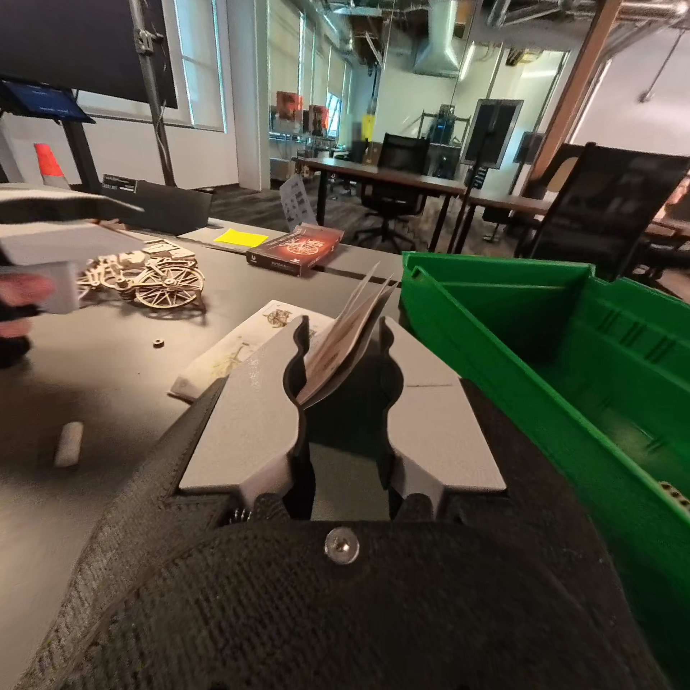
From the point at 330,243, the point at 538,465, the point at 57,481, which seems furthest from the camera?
the point at 330,243

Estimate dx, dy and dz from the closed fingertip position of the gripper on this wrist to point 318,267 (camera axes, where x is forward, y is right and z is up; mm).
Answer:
(328, -44, 115)

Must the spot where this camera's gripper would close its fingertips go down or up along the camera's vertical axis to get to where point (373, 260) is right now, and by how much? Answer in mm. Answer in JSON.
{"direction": "up", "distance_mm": 146}

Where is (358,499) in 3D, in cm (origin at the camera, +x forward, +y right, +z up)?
(17.3, 0.8, -9.2)

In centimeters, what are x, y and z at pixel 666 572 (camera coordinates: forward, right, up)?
(8.0, 8.8, -6.3)

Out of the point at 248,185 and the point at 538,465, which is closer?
the point at 538,465

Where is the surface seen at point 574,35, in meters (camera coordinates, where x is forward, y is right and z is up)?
(4.052, 3.207, 4.339)

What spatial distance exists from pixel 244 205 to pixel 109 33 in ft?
8.59

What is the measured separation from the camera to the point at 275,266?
44.0 centimetres

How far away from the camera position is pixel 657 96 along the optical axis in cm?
448.4

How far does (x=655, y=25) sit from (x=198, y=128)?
5.77m

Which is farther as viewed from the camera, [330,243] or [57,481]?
[330,243]

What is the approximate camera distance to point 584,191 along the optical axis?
4.843 ft

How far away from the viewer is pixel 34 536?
139mm

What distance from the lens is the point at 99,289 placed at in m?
0.33

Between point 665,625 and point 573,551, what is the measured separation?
0.07m

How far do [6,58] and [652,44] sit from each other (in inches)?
290.51

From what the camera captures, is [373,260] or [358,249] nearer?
[373,260]

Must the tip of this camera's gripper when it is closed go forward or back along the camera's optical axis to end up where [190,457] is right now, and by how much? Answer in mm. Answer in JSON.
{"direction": "back", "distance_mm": 84}

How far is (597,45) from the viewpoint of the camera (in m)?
3.26

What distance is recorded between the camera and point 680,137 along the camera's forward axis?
4636 mm

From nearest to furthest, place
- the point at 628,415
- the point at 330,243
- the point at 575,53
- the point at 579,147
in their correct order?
1. the point at 628,415
2. the point at 330,243
3. the point at 579,147
4. the point at 575,53

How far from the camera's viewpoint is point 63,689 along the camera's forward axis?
0.122ft

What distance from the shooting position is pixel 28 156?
2114 millimetres

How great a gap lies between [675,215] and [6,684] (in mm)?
3536

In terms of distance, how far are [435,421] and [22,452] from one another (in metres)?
0.24

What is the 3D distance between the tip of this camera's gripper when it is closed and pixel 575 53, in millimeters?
6773
